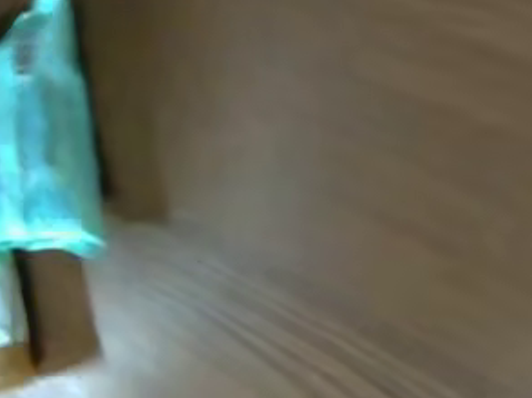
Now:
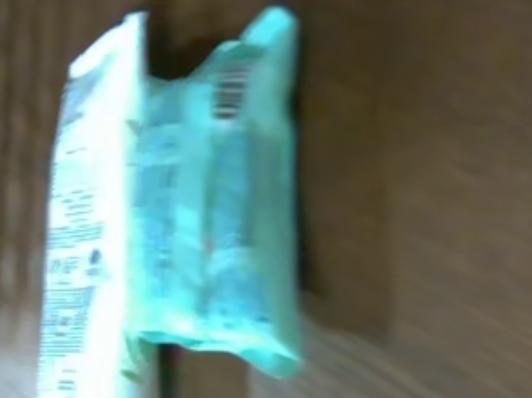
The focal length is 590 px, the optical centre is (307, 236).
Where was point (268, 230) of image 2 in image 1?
[66, 152]
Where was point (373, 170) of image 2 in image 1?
[142, 100]
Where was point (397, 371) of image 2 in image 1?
[176, 242]
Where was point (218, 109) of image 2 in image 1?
[17, 67]
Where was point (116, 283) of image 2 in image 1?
out of view
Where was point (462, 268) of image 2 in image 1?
[204, 161]
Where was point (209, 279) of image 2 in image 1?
[27, 193]
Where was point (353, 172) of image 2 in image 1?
[129, 104]
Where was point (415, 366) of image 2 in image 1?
[186, 236]
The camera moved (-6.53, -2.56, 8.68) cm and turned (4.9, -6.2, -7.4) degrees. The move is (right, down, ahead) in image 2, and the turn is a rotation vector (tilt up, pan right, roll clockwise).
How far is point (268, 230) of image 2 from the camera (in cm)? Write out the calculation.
In image 1: (66, 152)
Lens distortion: small
Corrected for the turn = (66, 152) rotated by (-4.9, 6.2, 7.4) degrees = (148, 180)
Shift in x = 148 - 268 = -120 px
Pixels from centre = 148 - 307 = -159 px
Depth = (focal length × move right - pixels from centre × move ahead) / shift = (590 × (-6.53) - (-159) × 8.68) / (-120) = (-3852.7 - (-1380.12)) / (-120) = -2472.58 / (-120) = 20.6 cm
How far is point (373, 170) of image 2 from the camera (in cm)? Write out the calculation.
In image 1: (142, 100)
Lens distortion: small
Corrected for the turn = (142, 100) rotated by (-4.9, 6.2, 7.4) degrees = (226, 139)
Shift in x = 226 - 373 = -147 px
Pixels from centre = 226 - 307 = -81 px
Depth = (focal length × move right - pixels from centre × move ahead) / shift = (590 × (-6.53) - (-81) × 8.68) / (-147) = (-3852.7 - (-703.08)) / (-147) = -3149.62 / (-147) = 21.4 cm
